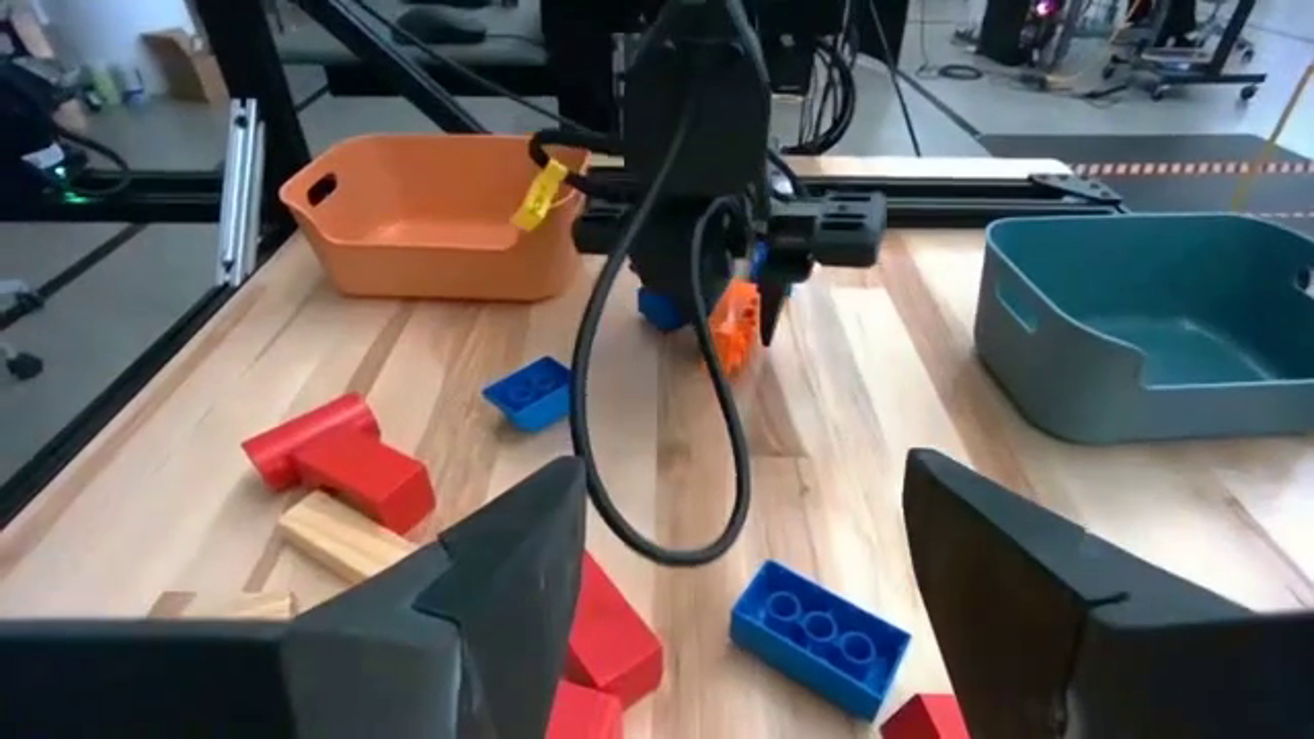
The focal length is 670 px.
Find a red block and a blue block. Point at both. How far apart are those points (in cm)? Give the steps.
Red block: at (350, 462), depth ≈ 32.1 cm
Blue block: at (801, 627), depth ≈ 26.5 cm
Difference in the image plane ≈ 21.4 cm
Depth difference = 32.1 - 26.5 = 5.6 cm
Distance = √(difference in the image plane² + depth difference²) = √(21.4² + 5.6²) = 22.1 cm
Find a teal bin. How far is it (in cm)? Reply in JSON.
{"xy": [1146, 308], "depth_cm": 47.0}
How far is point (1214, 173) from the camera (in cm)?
292.9
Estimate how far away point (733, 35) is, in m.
0.245
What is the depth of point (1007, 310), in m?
0.393
